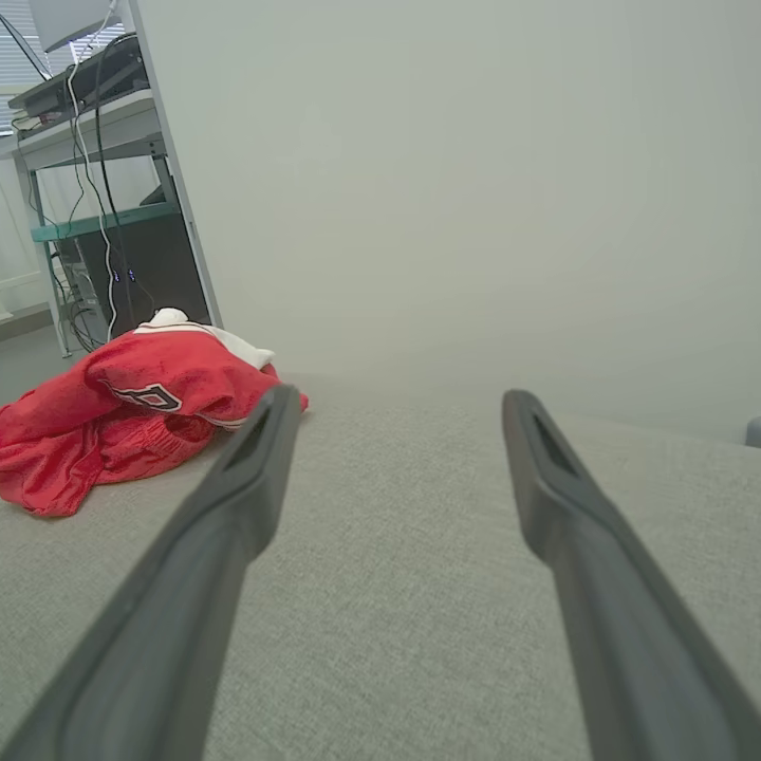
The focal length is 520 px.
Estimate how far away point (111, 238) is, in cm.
186.5
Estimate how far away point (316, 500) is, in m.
0.339
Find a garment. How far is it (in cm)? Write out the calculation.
Position in the image: (104, 424)
Opposite edges: (86, 355), (160, 474)
Span in pixels = sqrt((160 - 86)**2 + (474 - 355)**2) = 140 px
Actual span ~ 10.4 cm
Distance = focal length * actual span / span in pixels = 520 * 10.4 / 140 = 38.6 cm
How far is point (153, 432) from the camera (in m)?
0.388
